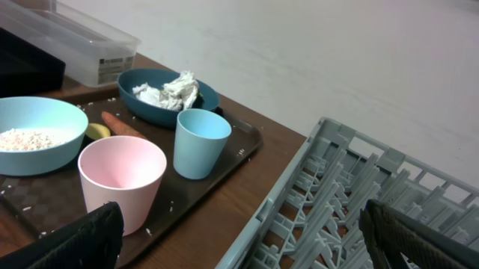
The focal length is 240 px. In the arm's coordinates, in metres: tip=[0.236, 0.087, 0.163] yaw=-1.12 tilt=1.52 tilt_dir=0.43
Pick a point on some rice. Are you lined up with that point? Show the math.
Rice: pixel (19, 140)
Spot straight below the gripper: below the picture
Error right in the picture: about -0.244 m
Error up in the picture: about 0.197 m
Picture right, in the arm's axes = (cos(yaw), sin(yaw)) = (cos(-1.12), sin(-1.12)) = (0.436, -0.900)
Picture up, in the arm's axes = (-sin(yaw), cos(yaw)) = (0.900, 0.436)
Move = error right * picture right + error up * picture up = -0.244 * (0.436, -0.900) + 0.197 * (0.900, 0.436) = (0.071, 0.305) m
New position = tip + move = (0.236, 0.087) + (0.071, 0.305) = (0.307, 0.392) m
Length of the move = sqrt(0.071^2 + 0.305^2) = 0.313 m
Lined up (within 0.02 m)? 0.313 >= 0.02, so no
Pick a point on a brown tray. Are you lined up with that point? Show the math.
Brown tray: pixel (49, 191)
Spot straight below the gripper: below the picture
Error right in the picture: about -0.170 m
Error up in the picture: about 0.138 m
Picture right, in the arm's axes = (cos(yaw), sin(yaw)) = (cos(-1.12), sin(-1.12)) = (0.436, -0.900)
Picture up, in the arm's axes = (-sin(yaw), cos(yaw)) = (0.900, 0.436)
Move = error right * picture right + error up * picture up = -0.170 * (0.436, -0.900) + 0.138 * (0.900, 0.436) = (0.050, 0.213) m
New position = tip + move = (0.236, 0.087) + (0.050, 0.213) = (0.286, 0.300) m
Length of the move = sqrt(0.050^2 + 0.213^2) = 0.219 m
Lined up (within 0.02 m)? 0.219 >= 0.02, so no
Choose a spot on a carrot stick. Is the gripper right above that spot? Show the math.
Carrot stick: pixel (122, 130)
Spot straight below the gripper: below the picture
Error right in the picture: about -0.142 m
Error up in the picture: about 0.258 m
Picture right, in the arm's axes = (cos(yaw), sin(yaw)) = (cos(-1.12), sin(-1.12)) = (0.436, -0.900)
Picture up, in the arm's axes = (-sin(yaw), cos(yaw)) = (0.900, 0.436)
Move = error right * picture right + error up * picture up = -0.142 * (0.436, -0.900) + 0.258 * (0.900, 0.436) = (0.170, 0.240) m
New position = tip + move = (0.236, 0.087) + (0.170, 0.240) = (0.406, 0.327) m
Length of the move = sqrt(0.170^2 + 0.240^2) = 0.294 m
Lined up (within 0.02 m)? 0.294 >= 0.02, so no
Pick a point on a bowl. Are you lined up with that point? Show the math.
Bowl: pixel (47, 114)
Spot straight below the gripper: below the picture
Error right in the picture: about -0.233 m
Error up in the picture: about 0.234 m
Picture right, in the arm's axes = (cos(yaw), sin(yaw)) = (cos(-1.12), sin(-1.12)) = (0.436, -0.900)
Picture up, in the arm's axes = (-sin(yaw), cos(yaw)) = (0.900, 0.436)
Move = error right * picture right + error up * picture up = -0.233 * (0.436, -0.900) + 0.234 * (0.900, 0.436) = (0.109, 0.312) m
New position = tip + move = (0.236, 0.087) + (0.109, 0.312) = (0.345, 0.399) m
Length of the move = sqrt(0.109^2 + 0.312^2) = 0.330 m
Lined up (within 0.02 m)? 0.330 >= 0.02, so no
